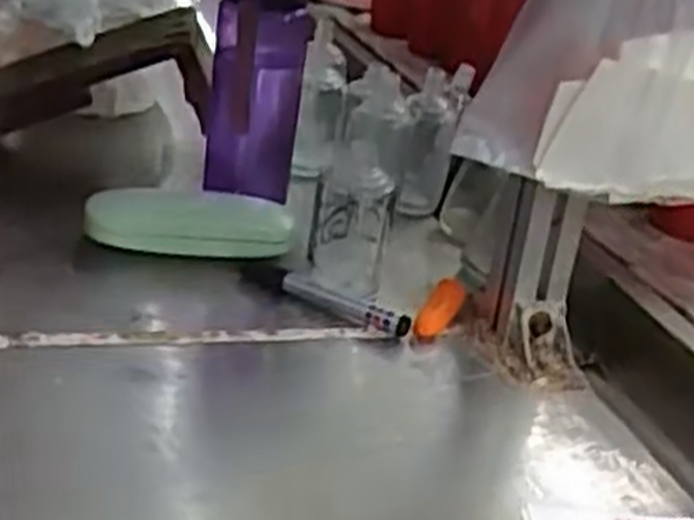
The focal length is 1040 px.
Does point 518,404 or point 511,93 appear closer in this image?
point 511,93

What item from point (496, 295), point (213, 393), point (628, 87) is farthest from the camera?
point (496, 295)

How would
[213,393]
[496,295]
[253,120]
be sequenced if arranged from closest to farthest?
[213,393], [496,295], [253,120]

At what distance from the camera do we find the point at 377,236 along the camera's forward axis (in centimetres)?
77.8

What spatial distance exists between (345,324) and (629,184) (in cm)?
21.0

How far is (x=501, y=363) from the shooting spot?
2.311ft

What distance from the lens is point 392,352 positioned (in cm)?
71.1

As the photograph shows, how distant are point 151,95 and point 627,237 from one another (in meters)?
0.48

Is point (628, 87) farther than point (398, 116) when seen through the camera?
No

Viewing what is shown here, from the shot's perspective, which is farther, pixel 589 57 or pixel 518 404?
pixel 518 404

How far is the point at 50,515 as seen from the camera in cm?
53.1

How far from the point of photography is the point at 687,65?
582 mm

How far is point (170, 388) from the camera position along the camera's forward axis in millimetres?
639

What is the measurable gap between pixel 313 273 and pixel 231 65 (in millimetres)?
210

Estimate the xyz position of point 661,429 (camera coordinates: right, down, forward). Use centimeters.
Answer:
(23.4, 12.7, 77.4)

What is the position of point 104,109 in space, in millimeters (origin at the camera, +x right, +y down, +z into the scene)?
(-239, -147, 1031)

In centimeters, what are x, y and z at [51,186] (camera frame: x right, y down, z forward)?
(-25.2, -6.2, 89.1)

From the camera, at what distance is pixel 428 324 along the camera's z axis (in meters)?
0.73

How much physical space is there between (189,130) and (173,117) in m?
0.03

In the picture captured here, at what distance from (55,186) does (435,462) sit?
42.4 centimetres

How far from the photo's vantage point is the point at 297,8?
82.8 cm

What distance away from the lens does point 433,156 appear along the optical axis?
956 millimetres

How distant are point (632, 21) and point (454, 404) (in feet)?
0.88
